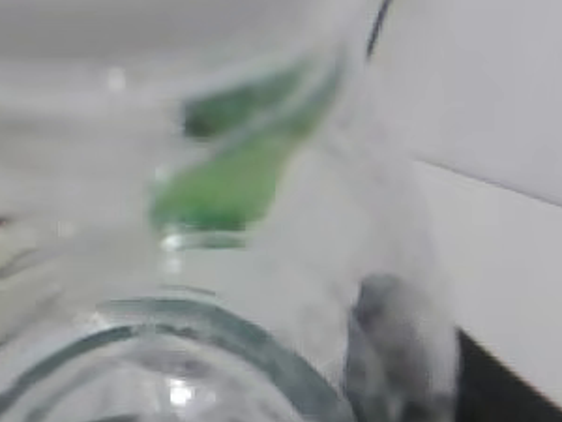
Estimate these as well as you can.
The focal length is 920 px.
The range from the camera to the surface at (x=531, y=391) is 10cm.
